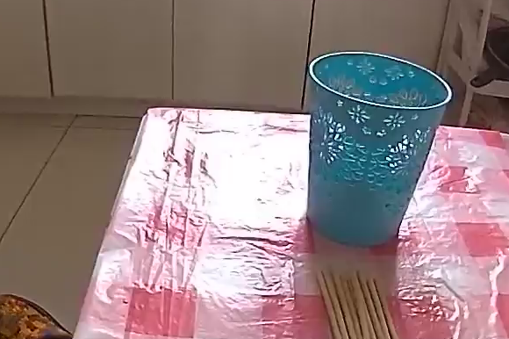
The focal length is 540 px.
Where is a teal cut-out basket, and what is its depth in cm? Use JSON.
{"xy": [377, 109], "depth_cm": 41.9}
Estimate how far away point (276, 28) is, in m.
1.377
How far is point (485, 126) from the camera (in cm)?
122.3
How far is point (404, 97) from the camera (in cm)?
51.5
